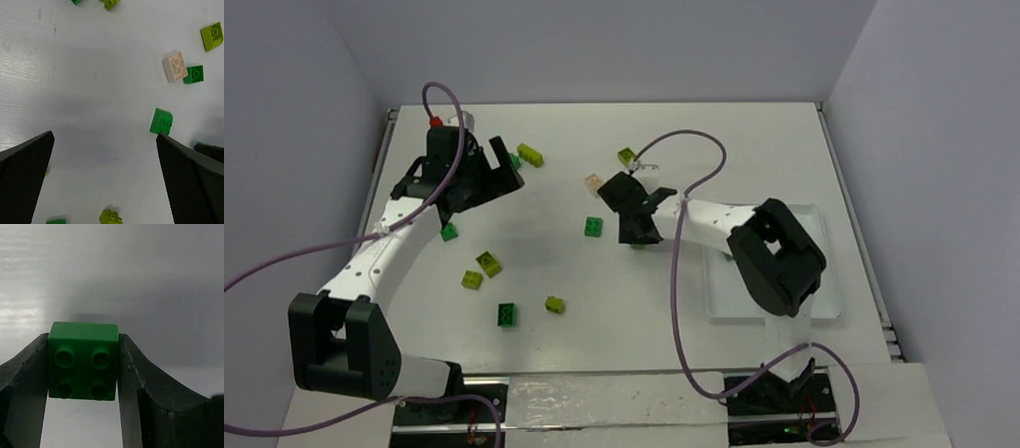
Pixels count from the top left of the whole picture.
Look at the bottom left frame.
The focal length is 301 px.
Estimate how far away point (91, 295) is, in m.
0.160
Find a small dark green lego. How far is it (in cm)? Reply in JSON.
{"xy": [84, 360], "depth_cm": 13.3}
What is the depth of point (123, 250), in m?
0.153
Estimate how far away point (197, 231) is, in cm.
15.0
